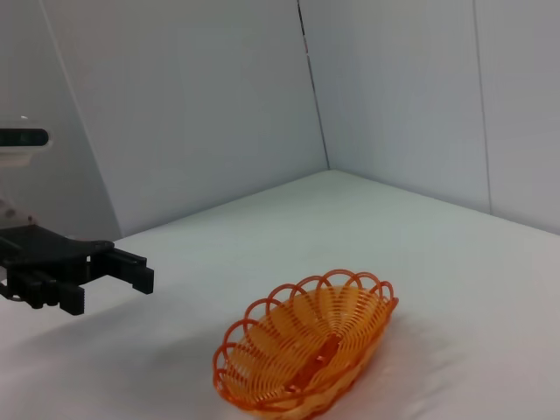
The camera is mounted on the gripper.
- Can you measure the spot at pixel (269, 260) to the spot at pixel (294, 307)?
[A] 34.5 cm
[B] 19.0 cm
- B
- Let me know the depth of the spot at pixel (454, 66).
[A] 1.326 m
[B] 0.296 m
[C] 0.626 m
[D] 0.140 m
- C
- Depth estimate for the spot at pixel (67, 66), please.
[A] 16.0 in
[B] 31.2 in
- B
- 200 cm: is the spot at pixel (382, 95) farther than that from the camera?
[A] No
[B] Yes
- A
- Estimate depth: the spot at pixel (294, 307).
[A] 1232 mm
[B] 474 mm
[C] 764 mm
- B
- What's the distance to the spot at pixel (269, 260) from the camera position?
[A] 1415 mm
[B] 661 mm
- B
